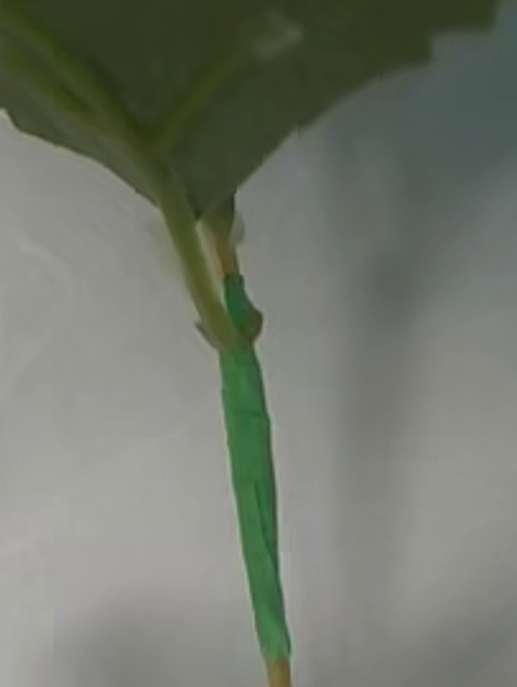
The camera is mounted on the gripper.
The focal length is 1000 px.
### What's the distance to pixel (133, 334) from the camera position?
0.127 metres

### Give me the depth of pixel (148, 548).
0.135 metres

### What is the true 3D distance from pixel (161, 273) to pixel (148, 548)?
0.037 metres

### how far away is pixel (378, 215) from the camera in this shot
0.118 metres

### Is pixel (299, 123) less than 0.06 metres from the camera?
nope

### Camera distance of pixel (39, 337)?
0.129 metres

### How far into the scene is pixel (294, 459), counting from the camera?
0.129 metres

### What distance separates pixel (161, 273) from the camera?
0.124 metres

